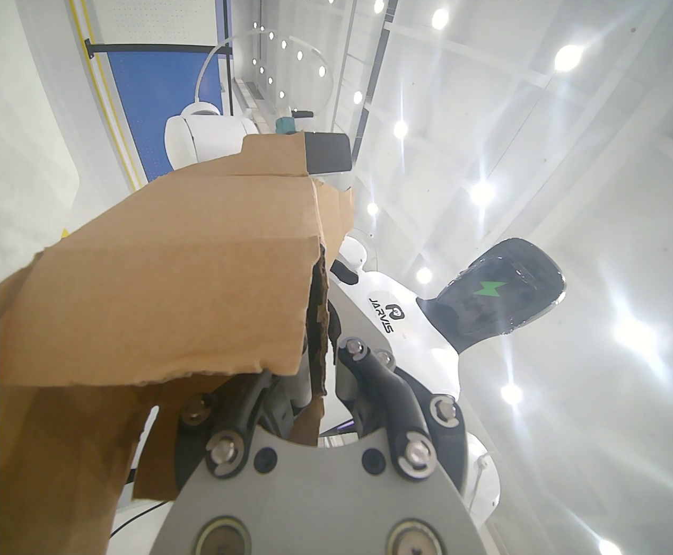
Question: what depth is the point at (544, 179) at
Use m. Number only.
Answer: 2.88

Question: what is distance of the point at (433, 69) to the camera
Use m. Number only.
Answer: 3.79

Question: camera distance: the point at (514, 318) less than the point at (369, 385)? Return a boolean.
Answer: false

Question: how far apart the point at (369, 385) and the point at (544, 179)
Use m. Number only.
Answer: 3.84

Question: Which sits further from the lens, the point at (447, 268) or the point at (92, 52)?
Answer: point at (447, 268)

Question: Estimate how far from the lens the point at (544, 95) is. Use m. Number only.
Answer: 2.68

